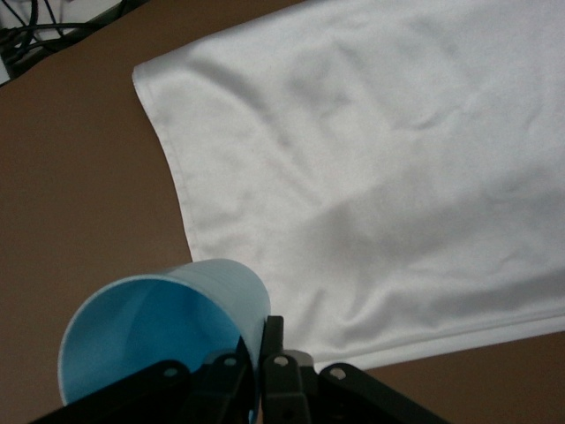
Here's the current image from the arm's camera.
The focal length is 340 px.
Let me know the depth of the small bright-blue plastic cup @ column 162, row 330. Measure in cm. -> 17.8 cm
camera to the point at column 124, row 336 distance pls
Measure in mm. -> 155 mm
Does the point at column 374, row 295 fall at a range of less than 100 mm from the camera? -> no
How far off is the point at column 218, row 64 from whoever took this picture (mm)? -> 336 mm
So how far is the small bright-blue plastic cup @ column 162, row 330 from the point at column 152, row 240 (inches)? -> 7.8 in
